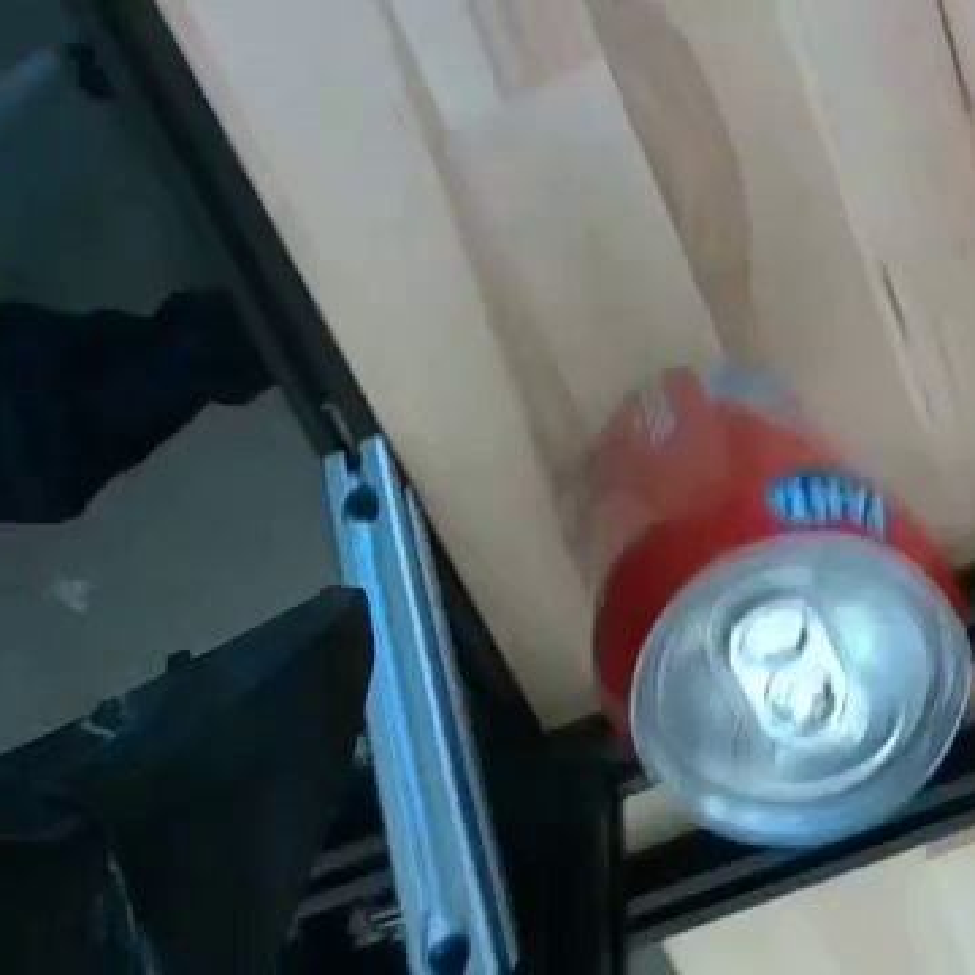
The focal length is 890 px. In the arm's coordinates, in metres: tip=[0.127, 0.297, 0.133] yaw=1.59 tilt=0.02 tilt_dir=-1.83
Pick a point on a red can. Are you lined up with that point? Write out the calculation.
Red can: pixel (773, 651)
Going straight down, the gripper lands at: (686, 524)
Offset right in the picture: about 0.014 m
Offset up in the picture: about -0.016 m
Picture right, in the arm's axes = (cos(yaw), sin(yaw)) = (cos(1.59), sin(1.59)) = (-0.019, 1.000)
Picture up, in the arm's axes = (-sin(yaw), cos(yaw)) = (-1.000, -0.019)
Move = offset right * picture right + offset up * picture up = 0.014 * (-0.019, 1.000) + (-0.016) * (-1.000, -0.019) = (0.016, 0.014) m
Target = tip + move = (0.127, 0.297) + (0.016, 0.014) = (0.143, 0.311) m
Length of the move = sqrt(0.016^2 + 0.014^2) = 0.021 m
Lined up (within 0.02 m)? 0.021 >= 0.02, so no
